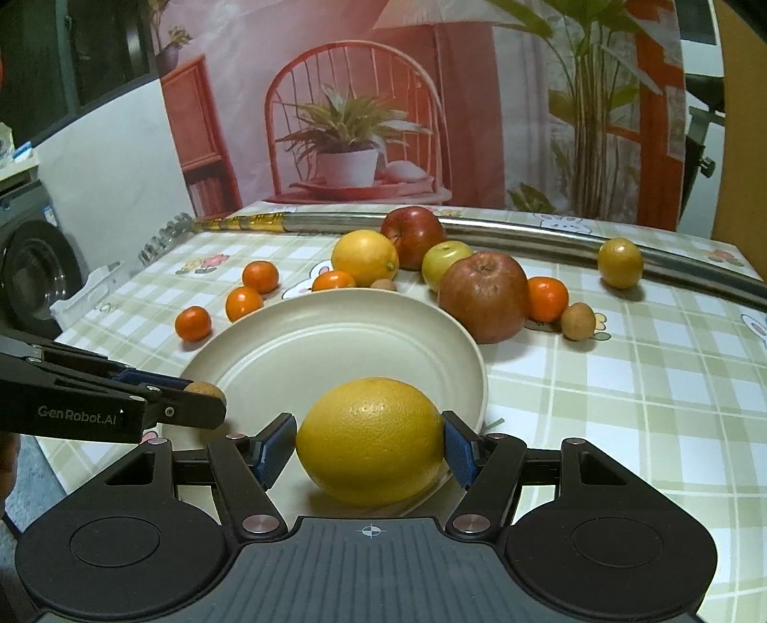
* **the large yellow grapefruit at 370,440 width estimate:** 0.054 m
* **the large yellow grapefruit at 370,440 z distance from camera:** 0.115 m
